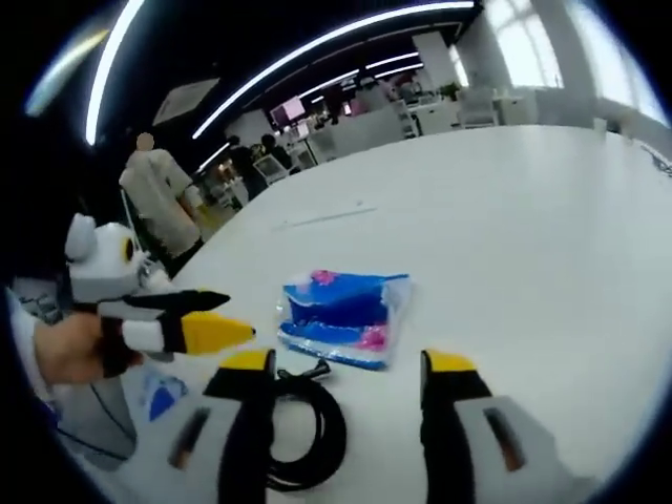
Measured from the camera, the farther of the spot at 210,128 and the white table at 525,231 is the spot at 210,128.
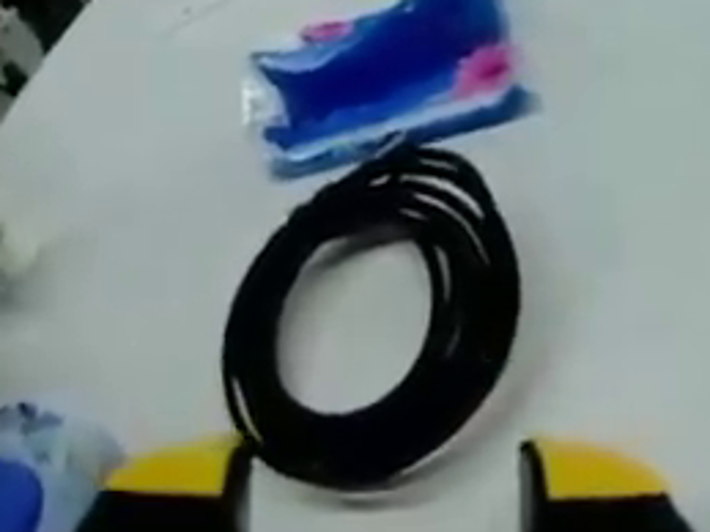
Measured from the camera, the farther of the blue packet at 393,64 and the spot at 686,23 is the blue packet at 393,64.
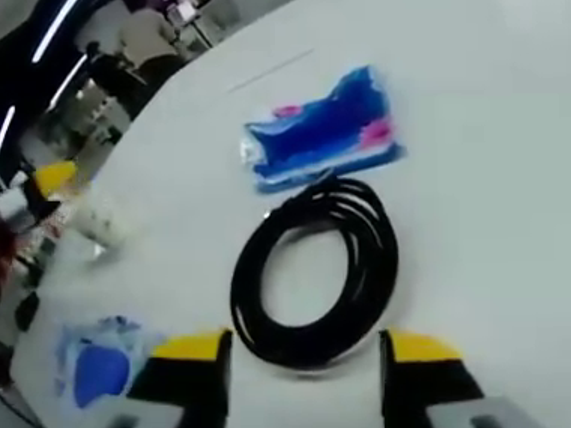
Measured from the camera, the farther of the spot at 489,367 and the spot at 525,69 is the spot at 525,69.
